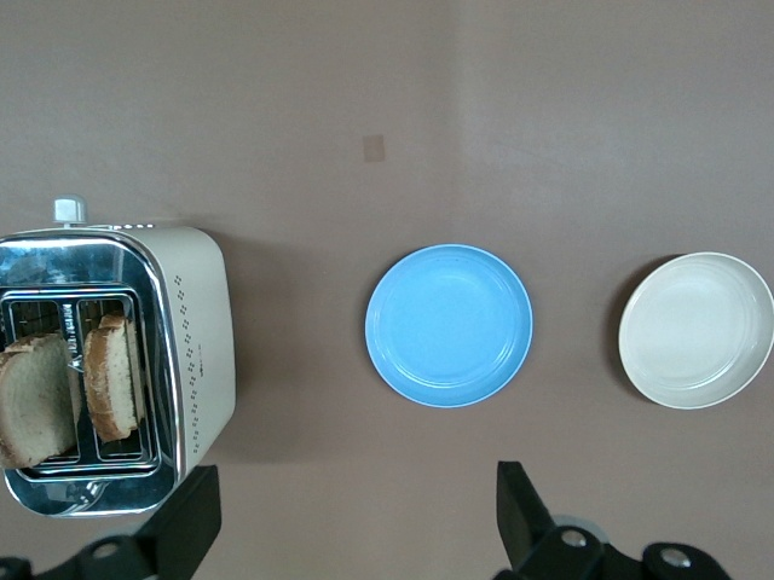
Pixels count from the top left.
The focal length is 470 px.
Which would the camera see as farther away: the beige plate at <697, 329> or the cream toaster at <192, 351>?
The beige plate, by depth.

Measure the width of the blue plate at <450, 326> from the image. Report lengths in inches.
The blue plate at <450, 326>: about 7.8 in.

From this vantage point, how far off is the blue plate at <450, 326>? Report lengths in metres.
0.567 m.

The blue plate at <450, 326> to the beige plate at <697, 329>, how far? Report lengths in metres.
roughly 0.306 m

